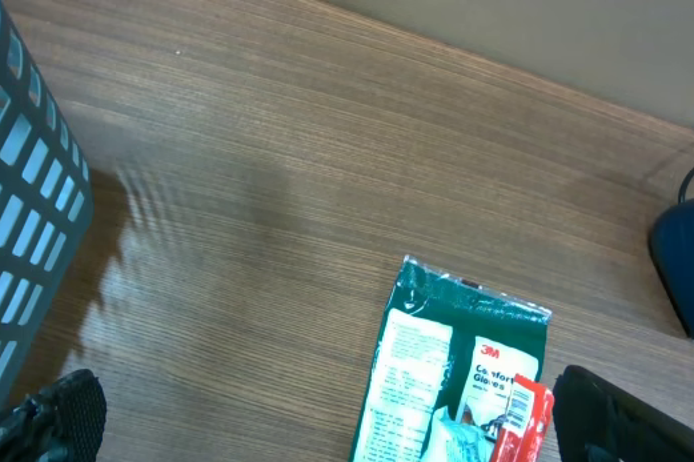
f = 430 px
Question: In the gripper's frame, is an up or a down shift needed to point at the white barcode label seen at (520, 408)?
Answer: down

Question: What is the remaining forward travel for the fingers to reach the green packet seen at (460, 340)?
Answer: 20.2 cm

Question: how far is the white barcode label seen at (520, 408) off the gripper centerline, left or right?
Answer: right 14.8 cm

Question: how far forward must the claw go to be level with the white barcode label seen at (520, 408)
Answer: 17.2 cm

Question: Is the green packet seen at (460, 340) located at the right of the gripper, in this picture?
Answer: yes

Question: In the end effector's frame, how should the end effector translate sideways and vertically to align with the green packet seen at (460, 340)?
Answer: right 10.4 cm, down 14.9 cm

